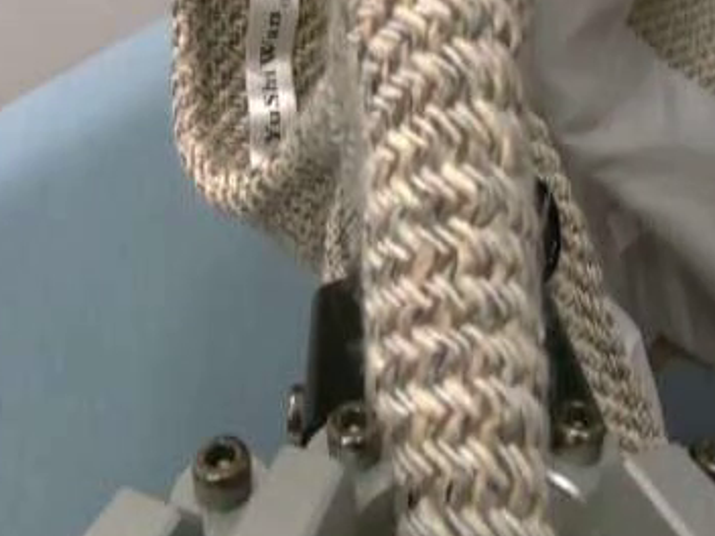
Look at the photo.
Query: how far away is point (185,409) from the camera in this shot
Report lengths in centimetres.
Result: ~64.2 cm.
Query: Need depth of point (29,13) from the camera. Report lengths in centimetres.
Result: ~62.4 cm.
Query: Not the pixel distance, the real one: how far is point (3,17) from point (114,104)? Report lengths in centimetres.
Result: ~13.5 cm.
